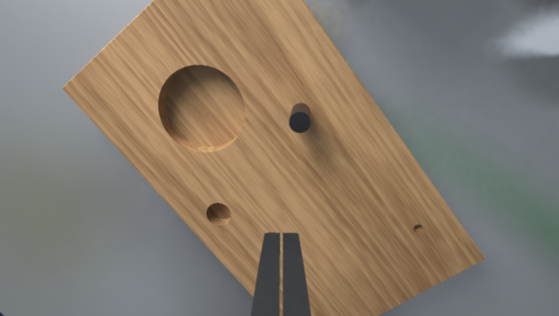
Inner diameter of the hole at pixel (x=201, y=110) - 46 mm
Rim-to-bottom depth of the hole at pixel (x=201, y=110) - 10 mm
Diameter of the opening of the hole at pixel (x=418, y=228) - 5 mm
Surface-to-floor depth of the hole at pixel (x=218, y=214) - 8 mm
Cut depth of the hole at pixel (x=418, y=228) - 4 mm
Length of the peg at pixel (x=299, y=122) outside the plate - 23 mm
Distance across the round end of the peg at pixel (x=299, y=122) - 10 mm
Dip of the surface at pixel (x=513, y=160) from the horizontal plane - 0°
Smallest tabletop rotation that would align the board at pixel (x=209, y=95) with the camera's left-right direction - 52°
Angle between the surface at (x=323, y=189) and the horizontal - 0°
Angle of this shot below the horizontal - 71°
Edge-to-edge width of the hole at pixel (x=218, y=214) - 14 mm
